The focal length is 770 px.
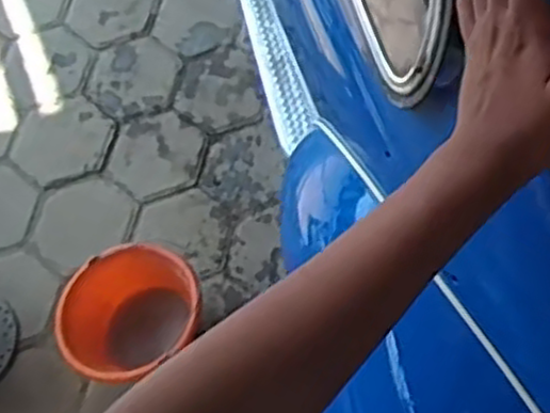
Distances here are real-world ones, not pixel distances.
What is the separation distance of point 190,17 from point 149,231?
0.515m

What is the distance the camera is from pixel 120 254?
58.85 inches

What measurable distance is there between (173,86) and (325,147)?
888 millimetres

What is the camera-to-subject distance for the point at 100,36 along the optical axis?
1.836 m

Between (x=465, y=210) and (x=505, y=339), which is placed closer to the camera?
(x=465, y=210)

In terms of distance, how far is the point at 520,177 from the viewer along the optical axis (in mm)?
403

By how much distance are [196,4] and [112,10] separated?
0.190 m

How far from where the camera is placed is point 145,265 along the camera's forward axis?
1.498m

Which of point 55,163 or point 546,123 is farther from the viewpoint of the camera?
point 55,163

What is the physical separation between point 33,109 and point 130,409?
153.7cm

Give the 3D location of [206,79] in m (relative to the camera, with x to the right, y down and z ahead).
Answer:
(-0.148, -0.285, 1.760)

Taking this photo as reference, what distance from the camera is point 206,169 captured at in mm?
1672

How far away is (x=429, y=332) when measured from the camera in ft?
2.658

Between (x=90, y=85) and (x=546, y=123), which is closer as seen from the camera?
(x=546, y=123)

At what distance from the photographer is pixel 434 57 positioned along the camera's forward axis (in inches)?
21.17

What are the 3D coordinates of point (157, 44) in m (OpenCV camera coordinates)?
(-0.259, -0.369, 1.798)

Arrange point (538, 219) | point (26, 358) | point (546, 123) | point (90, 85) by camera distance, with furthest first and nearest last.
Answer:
point (90, 85)
point (26, 358)
point (538, 219)
point (546, 123)

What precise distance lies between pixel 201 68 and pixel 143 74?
128 millimetres

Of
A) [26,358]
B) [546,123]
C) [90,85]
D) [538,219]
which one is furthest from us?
[90,85]

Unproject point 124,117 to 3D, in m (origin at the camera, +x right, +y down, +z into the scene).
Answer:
(-0.322, -0.196, 1.763)

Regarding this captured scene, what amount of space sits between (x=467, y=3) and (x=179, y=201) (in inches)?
49.62

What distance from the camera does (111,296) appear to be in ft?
4.929

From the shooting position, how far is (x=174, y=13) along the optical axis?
1832mm
